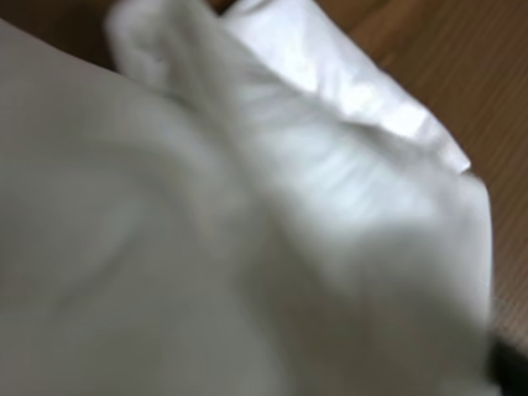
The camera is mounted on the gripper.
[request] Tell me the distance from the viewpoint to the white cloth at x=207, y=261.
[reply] 158 mm
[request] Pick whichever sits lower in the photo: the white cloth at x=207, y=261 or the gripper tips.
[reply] the gripper tips
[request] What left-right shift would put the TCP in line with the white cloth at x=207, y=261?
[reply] left 44 mm
